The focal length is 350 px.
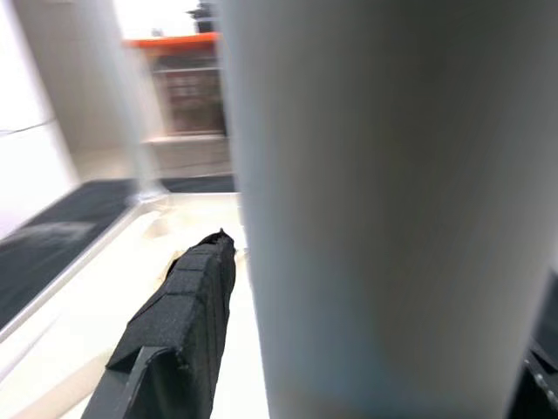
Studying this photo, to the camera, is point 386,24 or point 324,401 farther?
point 324,401

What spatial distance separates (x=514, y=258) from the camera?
5.5 cm

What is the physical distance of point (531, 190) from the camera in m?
0.051

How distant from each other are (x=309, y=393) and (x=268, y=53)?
61 mm

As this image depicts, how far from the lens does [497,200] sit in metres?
0.050

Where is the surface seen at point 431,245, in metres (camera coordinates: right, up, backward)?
(0.023, -0.006, -0.053)

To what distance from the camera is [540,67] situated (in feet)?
0.143

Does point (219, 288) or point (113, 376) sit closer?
point (113, 376)

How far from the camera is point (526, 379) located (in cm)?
6.3

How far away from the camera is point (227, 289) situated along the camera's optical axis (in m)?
0.091

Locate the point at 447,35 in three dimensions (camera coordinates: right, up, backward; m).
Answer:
(0.020, 0.020, -0.042)

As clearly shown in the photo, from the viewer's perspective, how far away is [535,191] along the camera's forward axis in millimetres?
51

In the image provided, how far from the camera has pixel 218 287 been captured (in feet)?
0.266

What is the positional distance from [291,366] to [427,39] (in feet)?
0.192

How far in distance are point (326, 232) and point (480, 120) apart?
0.027 meters

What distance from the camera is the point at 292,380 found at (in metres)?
0.068

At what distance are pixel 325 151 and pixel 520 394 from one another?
0.188 ft

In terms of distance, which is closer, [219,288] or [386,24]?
[386,24]

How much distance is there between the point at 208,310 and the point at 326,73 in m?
0.051

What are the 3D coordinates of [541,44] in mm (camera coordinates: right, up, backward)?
(32, 19, -43)
